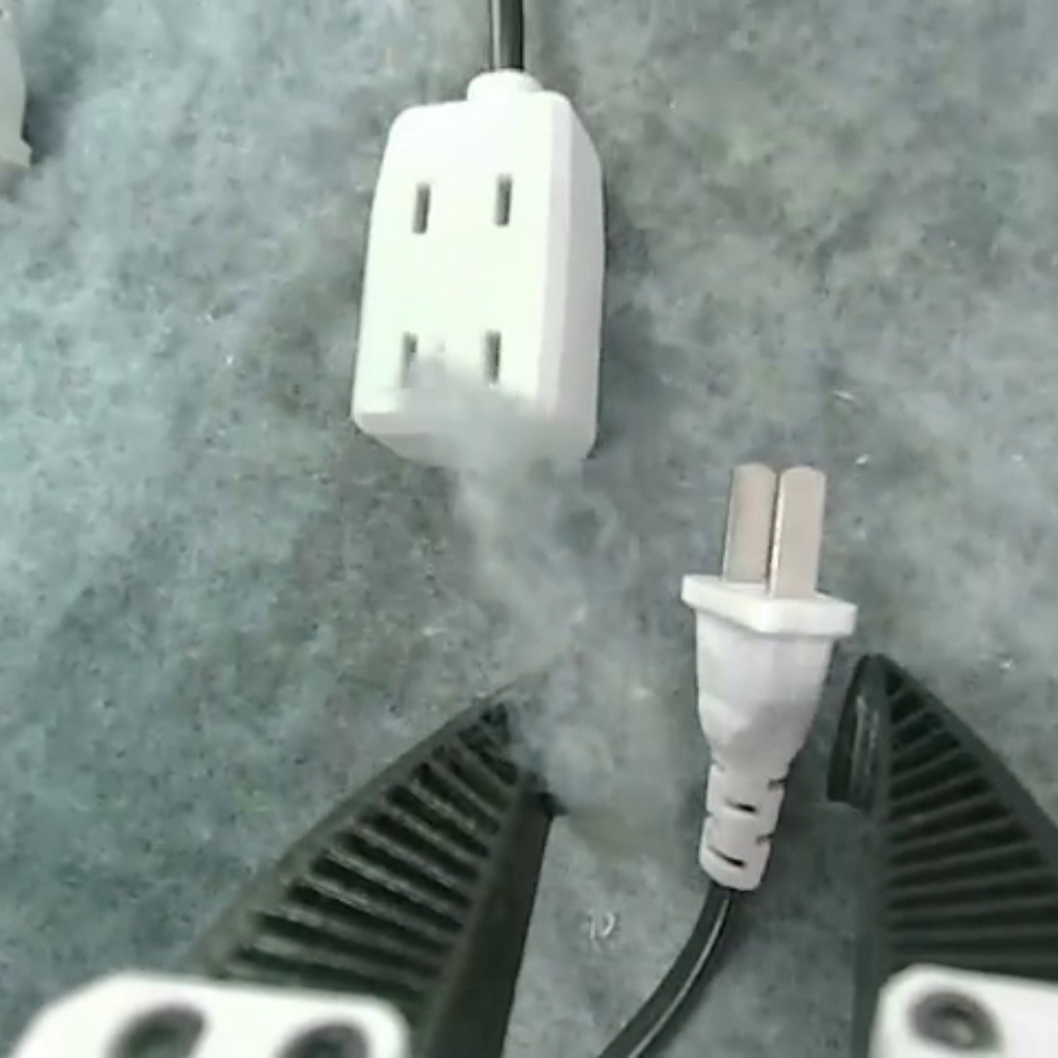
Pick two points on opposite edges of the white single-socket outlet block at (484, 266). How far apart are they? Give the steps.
Actual size: about 3.3 cm
Edges: (366, 262), (603, 272)
Apparent size = sqrt((603 - 366)^2 + (272 - 262)^2) = 237 px
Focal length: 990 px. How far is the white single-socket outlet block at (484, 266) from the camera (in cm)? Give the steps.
Depth = focal length * actual size / apparent size = 990 * 3.3 / 237 = 13.8 cm
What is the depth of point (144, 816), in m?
0.151
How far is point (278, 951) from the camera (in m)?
0.083
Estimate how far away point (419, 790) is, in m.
0.105
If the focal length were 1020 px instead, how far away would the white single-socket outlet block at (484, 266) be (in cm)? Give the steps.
Depth = focal length * actual size / apparent size = 1020 * 3.3 / 237 = 14.2 cm
